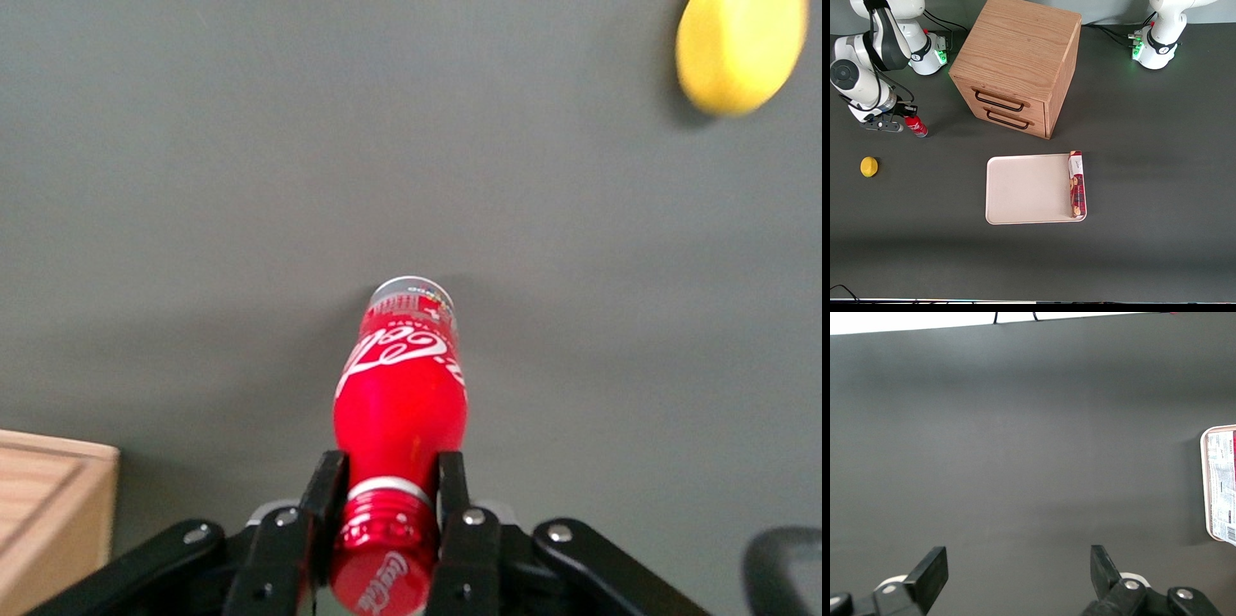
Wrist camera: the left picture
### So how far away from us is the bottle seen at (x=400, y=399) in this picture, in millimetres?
156 millimetres.

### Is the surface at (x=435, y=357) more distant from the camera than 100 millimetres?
Yep.

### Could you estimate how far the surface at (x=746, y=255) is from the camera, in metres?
0.352 metres.

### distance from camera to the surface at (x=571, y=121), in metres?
0.310 metres.

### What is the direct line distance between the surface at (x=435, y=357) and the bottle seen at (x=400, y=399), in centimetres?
2.6 centimetres.

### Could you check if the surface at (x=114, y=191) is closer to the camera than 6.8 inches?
Nope.

